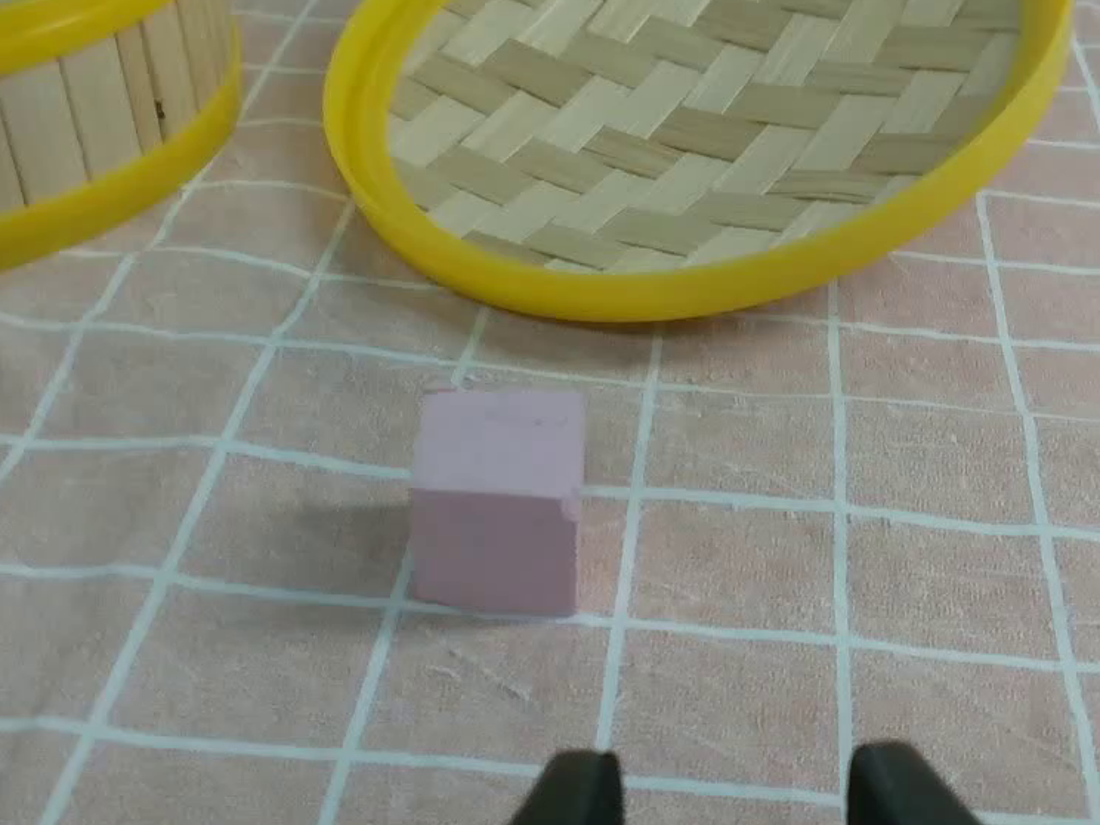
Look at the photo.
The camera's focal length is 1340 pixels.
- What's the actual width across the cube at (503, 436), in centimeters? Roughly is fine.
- 3 centimeters
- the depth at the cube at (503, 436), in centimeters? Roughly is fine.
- 27 centimeters
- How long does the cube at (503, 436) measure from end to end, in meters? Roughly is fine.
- 0.05 meters
